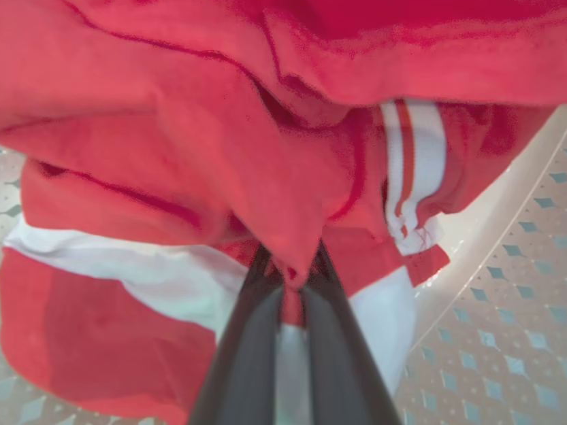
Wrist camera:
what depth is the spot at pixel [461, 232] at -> The depth is 14.9 cm.
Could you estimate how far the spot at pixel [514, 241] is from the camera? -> Approximately 13.3 cm.
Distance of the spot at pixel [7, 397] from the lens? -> It's 11.6 cm away.
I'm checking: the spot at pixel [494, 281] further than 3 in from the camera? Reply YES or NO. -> YES.
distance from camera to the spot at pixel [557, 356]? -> The spot at pixel [557, 356] sits about 10.2 cm away.
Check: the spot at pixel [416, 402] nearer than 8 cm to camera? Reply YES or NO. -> NO.
